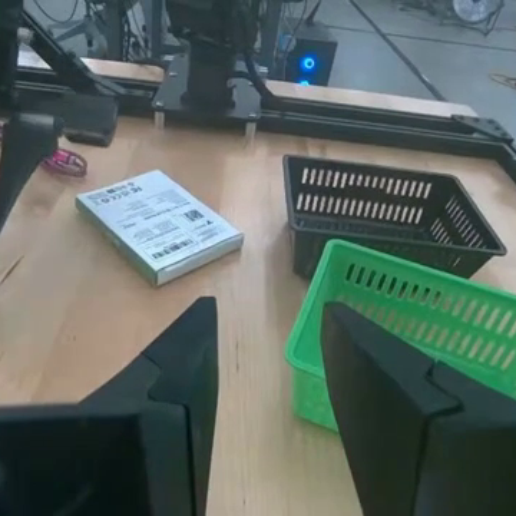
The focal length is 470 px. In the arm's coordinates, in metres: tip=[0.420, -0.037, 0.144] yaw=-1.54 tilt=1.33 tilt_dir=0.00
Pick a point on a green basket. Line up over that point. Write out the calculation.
Green basket: at (509, 338)
Where the gripper would land: below the image
Error right in the image: about 0.177 m
Error up in the image: about 0.131 m
Image right, in the arm's axes = (cos(yaw), sin(yaw)) = (cos(-1.54), sin(-1.54)) = (0.031, -1.000)
Image up, in the arm's axes = (-sin(yaw), cos(yaw)) = (1.000, 0.031)
Move = error right * image right + error up * image up = 0.177 * (0.031, -1.000) + 0.131 * (1.000, 0.031) = (0.136, -0.173) m
Target = tip + move = (0.420, -0.037) + (0.136, -0.173) = (0.556, -0.210) m
Distance to move = sqrt(0.136^2 + (-0.173)^2) = 0.220 m
Lined up to begin with (within 0.02 m)? 0.220 >= 0.02, so no
